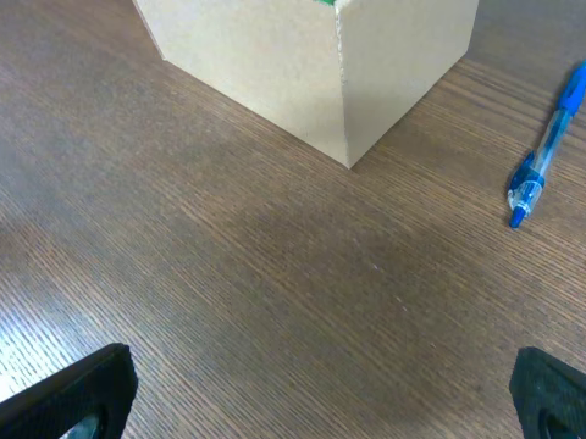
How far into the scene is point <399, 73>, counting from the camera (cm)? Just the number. 21.7
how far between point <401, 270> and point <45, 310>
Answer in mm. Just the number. 191
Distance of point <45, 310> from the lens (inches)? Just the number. 8.8
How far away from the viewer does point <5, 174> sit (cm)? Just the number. 28.5
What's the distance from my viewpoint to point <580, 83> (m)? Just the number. 0.232
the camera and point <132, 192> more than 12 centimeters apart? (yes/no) yes
